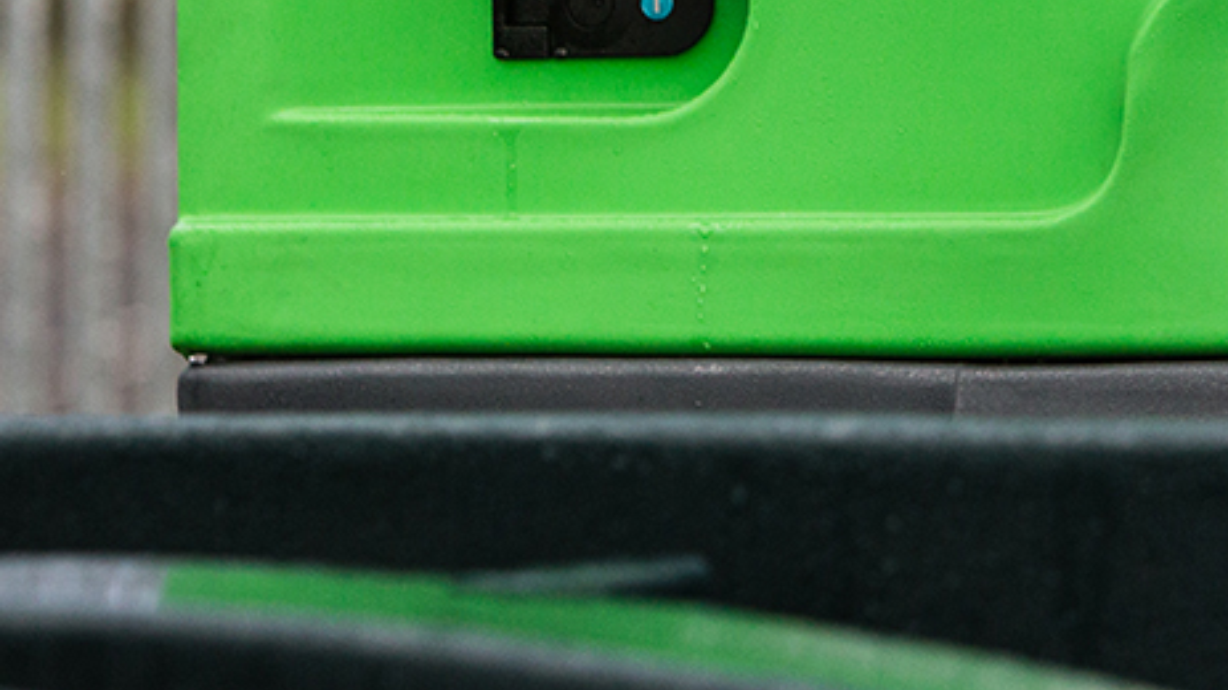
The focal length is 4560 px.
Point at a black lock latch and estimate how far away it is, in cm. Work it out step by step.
Location: (598, 3)
Opposite edges: (494, 6), (712, 1)
Size in pixels = √((712 − 494)² + (6 − 1)²) = 218 px
Actual size ≈ 9.2 cm
Distance = focal length × actual size / size in pixels = 4560 × 9.2 / 218 = 192.4 cm
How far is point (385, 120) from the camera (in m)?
1.940
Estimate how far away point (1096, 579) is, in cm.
142.0
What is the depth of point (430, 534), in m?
1.456
